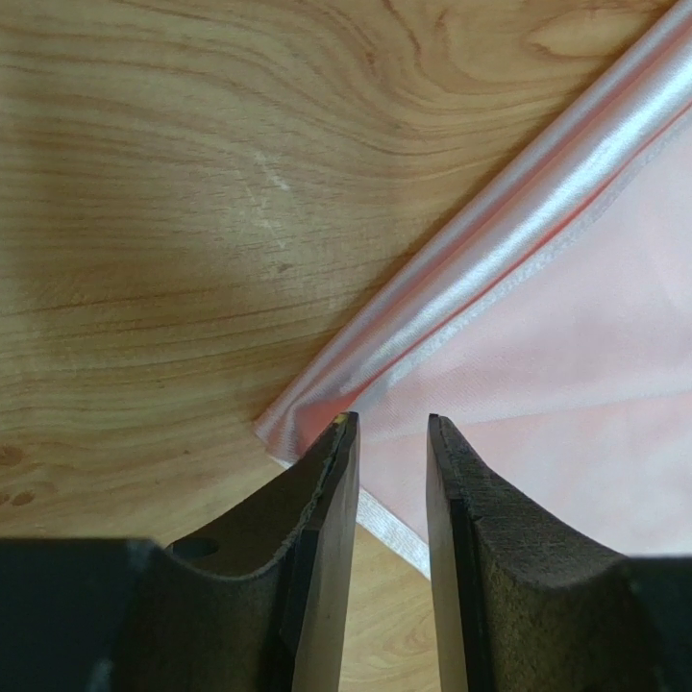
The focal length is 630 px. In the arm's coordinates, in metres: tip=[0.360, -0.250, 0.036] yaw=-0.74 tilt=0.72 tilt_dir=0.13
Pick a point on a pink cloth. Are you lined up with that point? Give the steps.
Pink cloth: at (640, 323)
Spot straight below the gripper: (351, 397)
Error right in the image ≈ 0.113 m
Error up in the image ≈ 0.005 m
Image right, in the arm's axes = (cos(yaw), sin(yaw)) = (cos(-0.74), sin(-0.74)) = (0.738, -0.674)
Image up, in the arm's axes = (-sin(yaw), cos(yaw)) = (0.674, 0.738)
Move = error right * image right + error up * image up = 0.113 * (0.738, -0.674) + 0.005 * (0.674, 0.738) = (0.087, -0.072) m
Goal = tip + move = (0.360, -0.250) + (0.087, -0.072) = (0.447, -0.322) m
Length of the move = sqrt(0.087^2 + (-0.072)^2) = 0.113 m
Lined up (within 0.02 m)? 0.113 >= 0.02, so no
